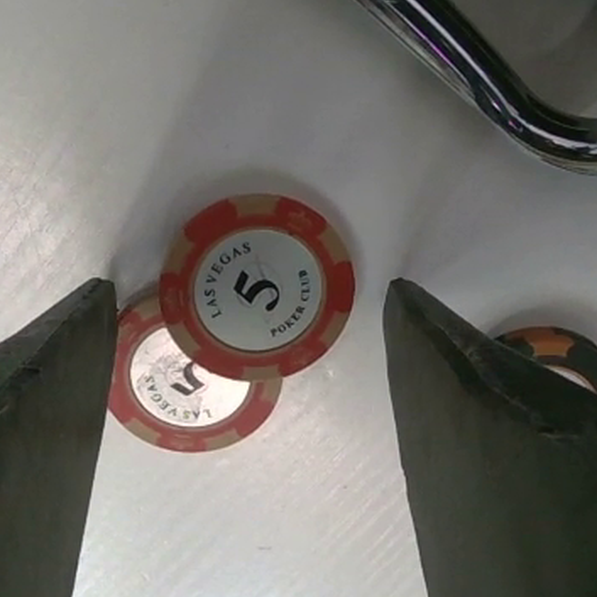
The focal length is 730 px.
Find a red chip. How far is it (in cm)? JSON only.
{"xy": [259, 278], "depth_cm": 15.3}
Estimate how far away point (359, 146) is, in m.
0.14
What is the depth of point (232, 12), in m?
0.14
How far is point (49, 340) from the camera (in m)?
0.10
